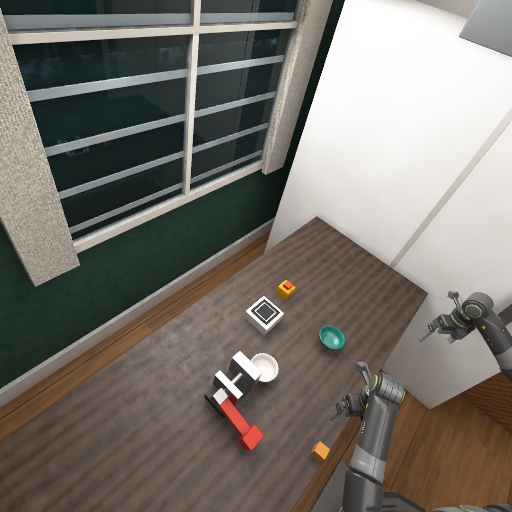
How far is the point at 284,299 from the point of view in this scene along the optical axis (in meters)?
1.49

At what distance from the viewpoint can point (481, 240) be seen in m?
1.42

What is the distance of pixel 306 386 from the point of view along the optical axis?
4.046 ft

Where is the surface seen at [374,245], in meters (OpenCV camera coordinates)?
(0.661, -0.059, 1.791)

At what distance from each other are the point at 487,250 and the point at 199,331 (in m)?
1.30

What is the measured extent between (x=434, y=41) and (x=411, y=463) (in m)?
2.11

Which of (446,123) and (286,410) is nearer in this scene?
(286,410)

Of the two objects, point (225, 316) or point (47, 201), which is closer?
point (47, 201)

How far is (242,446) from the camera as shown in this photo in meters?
1.04

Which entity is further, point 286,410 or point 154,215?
point 154,215

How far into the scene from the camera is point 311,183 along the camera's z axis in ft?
6.16

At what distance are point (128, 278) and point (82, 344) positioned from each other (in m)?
0.46

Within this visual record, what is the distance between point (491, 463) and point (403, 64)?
2.28m

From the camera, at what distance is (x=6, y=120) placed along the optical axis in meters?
0.86

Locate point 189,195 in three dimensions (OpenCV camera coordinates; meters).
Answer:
(-0.358, -0.326, 1.728)

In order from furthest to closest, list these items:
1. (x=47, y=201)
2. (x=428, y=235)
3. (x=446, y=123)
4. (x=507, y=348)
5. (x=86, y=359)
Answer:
1. (x=86, y=359)
2. (x=428, y=235)
3. (x=446, y=123)
4. (x=47, y=201)
5. (x=507, y=348)

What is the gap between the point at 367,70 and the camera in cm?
140.4

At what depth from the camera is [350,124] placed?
61.58 inches

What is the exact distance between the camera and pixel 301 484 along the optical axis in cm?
101.6

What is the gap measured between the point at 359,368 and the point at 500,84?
3.671ft

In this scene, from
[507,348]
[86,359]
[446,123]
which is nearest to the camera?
[507,348]

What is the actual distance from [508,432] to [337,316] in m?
1.66

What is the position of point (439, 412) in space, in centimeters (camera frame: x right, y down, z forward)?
(119.5, 101.9, 209.1)
